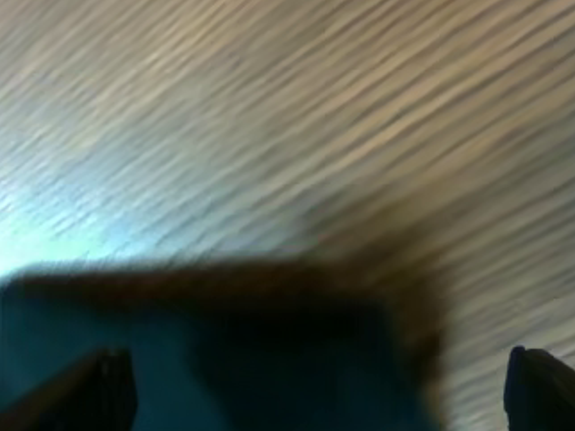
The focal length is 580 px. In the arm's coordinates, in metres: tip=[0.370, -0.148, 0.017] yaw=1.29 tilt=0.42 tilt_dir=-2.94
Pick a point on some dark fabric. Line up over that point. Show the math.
Dark fabric: pixel (279, 403)
Where the gripper would land: (346, 319)
Gap right in the picture ≈ -0.015 m
Gap up in the picture ≈ -0.020 m
Picture right, in the arm's axes = (cos(yaw), sin(yaw)) = (cos(1.29), sin(1.29)) = (0.277, 0.961)
Picture up, in the arm's axes = (-sin(yaw), cos(yaw)) = (-0.961, 0.277)
Move = gap right × picture right + gap up × picture up = -0.015 × (0.277, 0.961) + (-0.020) × (-0.961, 0.277) = (0.015, -0.020) m
Goal = tip + move = (0.370, -0.148) + (0.015, -0.020) = (0.385, -0.168) m
Length of the move = √(0.015² + (-0.020)²) = 0.025 m
Already lined up (within 0.02 m)? 0.025 ≥ 0.02, so no
